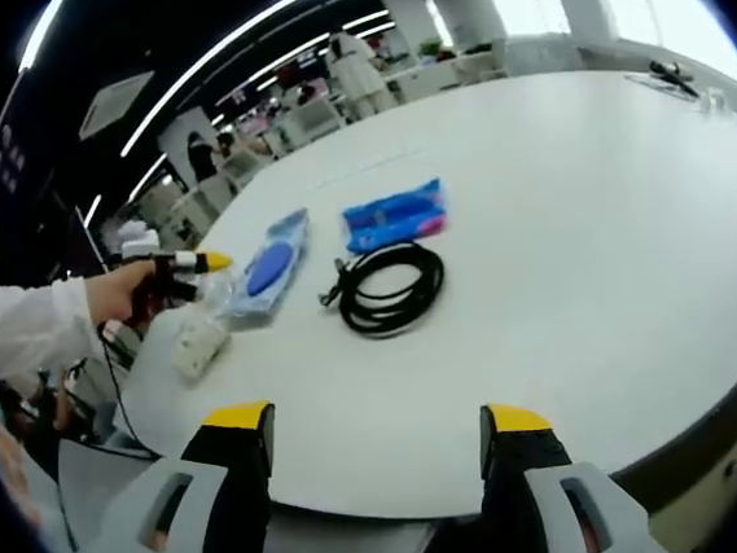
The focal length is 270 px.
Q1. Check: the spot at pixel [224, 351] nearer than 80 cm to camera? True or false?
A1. True

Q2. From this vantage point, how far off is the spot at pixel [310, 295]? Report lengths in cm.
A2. 32.7 cm

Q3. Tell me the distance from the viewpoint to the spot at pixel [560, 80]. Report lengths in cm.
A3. 60.4 cm

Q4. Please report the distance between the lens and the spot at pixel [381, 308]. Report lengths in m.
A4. 0.247 m

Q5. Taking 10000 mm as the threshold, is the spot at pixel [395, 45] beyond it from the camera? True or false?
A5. False

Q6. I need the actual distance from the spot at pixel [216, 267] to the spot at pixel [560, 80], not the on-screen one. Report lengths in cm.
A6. 116.2 cm

